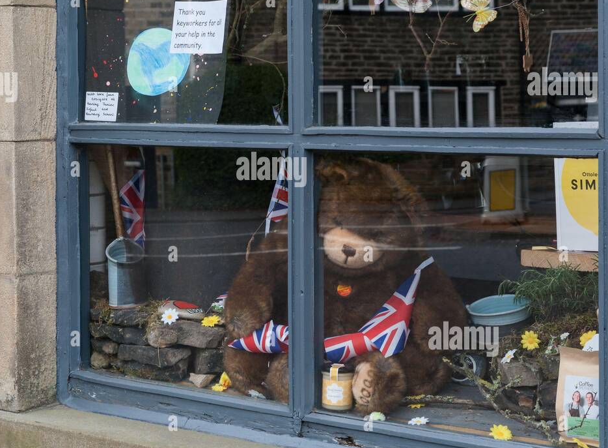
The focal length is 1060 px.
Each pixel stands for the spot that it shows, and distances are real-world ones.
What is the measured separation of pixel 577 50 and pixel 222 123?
1509 millimetres

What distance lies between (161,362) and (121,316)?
0.32 meters

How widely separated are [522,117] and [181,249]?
1.77 metres

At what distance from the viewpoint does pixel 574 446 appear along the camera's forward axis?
3787 millimetres

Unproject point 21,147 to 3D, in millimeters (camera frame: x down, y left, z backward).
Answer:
(-345, 1270, -4738)

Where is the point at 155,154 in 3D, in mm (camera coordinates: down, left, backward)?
(-311, 667, -4773)

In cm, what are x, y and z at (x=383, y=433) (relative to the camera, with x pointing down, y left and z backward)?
(80, -30, -410)

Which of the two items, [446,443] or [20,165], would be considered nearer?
[446,443]

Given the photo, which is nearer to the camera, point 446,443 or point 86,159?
point 446,443

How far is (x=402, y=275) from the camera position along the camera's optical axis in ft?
14.2

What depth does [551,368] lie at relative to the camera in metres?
3.92

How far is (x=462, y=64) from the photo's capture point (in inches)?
168

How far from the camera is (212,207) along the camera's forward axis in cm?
477

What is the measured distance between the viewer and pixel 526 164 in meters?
3.86

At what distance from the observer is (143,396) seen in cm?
474

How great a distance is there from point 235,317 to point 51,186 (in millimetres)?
1068

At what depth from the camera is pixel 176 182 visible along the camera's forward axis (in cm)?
482

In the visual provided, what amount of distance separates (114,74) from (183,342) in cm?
126

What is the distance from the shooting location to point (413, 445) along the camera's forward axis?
4.05 m

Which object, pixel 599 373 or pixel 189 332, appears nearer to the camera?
pixel 599 373

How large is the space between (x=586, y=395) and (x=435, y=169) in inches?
39.3
